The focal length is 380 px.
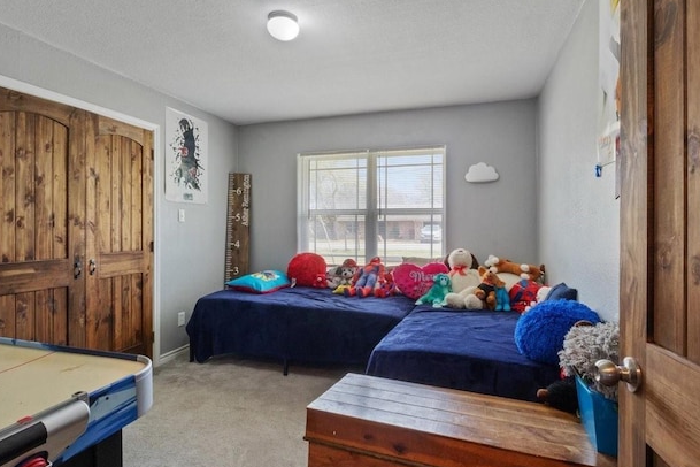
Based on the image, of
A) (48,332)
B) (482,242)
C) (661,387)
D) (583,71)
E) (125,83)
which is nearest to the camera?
(661,387)

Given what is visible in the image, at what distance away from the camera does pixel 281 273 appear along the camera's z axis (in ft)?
13.0

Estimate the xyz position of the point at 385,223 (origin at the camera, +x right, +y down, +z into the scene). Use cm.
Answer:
(37, -10, 389)

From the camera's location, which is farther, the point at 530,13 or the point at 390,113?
the point at 390,113

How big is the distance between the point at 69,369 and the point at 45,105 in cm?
210

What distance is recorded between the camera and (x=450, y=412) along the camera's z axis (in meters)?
1.30

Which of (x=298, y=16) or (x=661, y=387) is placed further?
(x=298, y=16)

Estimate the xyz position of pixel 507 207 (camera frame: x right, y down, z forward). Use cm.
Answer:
(148, -24, 352)

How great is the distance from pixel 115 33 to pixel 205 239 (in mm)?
2035

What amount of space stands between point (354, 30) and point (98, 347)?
2.86 metres

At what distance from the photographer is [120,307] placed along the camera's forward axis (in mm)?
2983

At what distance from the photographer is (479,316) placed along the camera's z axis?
2555 millimetres

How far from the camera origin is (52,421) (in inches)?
30.2

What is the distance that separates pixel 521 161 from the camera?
3475 millimetres

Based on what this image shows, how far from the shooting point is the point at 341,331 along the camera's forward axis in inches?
115

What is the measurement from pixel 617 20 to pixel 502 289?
76.3 inches

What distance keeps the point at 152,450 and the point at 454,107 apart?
357cm

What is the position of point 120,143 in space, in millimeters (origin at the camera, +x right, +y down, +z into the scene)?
(-1802, -708, 2958)

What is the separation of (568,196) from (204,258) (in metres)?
3.29

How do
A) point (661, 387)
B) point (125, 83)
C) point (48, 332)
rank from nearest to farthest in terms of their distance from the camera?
1. point (661, 387)
2. point (48, 332)
3. point (125, 83)

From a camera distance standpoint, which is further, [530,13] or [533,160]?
[533,160]

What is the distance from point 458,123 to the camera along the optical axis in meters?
3.65

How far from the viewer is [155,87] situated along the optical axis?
10.5ft
